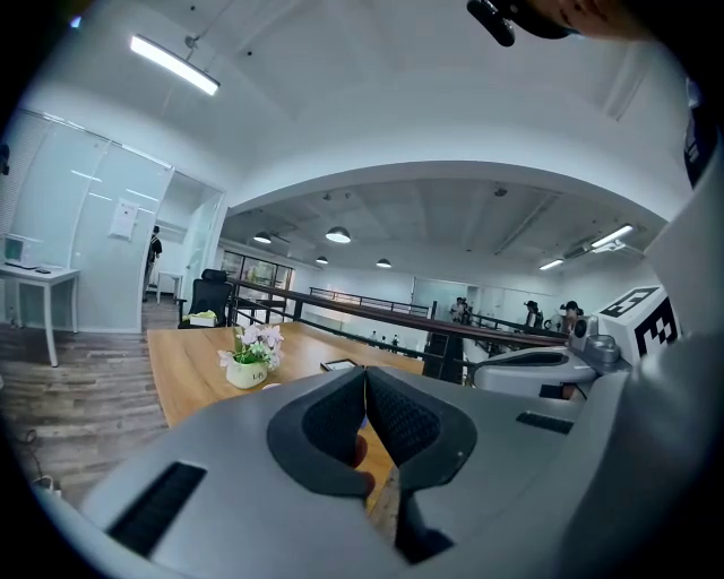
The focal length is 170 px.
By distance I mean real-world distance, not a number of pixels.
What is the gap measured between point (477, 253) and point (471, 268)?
54.9cm

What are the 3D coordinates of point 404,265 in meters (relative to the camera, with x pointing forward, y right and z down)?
(5.523, 1.377, -0.721)

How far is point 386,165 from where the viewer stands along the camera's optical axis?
1224 mm

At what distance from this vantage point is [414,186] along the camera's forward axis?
119.43 inches

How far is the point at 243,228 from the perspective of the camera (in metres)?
4.48

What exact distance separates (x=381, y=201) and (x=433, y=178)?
2.77 m

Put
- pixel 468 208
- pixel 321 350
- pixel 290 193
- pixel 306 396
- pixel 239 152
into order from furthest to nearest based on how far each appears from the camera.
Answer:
pixel 468 208, pixel 239 152, pixel 290 193, pixel 321 350, pixel 306 396

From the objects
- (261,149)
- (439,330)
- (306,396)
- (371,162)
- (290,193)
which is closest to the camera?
(306,396)

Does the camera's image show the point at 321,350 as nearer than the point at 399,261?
Yes

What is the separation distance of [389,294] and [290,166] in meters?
4.66

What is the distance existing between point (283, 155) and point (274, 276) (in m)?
4.74

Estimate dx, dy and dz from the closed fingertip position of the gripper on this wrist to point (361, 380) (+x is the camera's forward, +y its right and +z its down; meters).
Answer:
(-0.011, -0.009, 0.005)

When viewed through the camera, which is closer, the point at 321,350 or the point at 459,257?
the point at 321,350

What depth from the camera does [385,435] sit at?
0.08 metres

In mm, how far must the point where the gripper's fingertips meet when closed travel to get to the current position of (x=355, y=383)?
20

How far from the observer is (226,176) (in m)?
2.05

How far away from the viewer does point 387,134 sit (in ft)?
4.15

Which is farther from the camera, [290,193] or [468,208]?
[468,208]

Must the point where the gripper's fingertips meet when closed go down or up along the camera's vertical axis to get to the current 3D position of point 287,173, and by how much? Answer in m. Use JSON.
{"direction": "up", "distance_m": 1.446}

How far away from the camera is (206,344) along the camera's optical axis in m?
0.55

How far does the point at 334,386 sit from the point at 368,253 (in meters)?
5.81

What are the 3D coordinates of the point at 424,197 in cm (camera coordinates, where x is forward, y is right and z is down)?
(329.5, 132.7, -192.0)

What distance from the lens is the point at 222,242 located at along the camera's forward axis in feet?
13.52

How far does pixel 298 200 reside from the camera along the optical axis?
4067 millimetres

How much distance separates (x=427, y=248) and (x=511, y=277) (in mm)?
2950

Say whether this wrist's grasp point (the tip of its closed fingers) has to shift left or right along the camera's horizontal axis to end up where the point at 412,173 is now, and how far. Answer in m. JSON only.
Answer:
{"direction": "right", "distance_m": 0.404}

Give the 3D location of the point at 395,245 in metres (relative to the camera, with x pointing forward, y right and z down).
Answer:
(5.543, 1.088, -1.368)
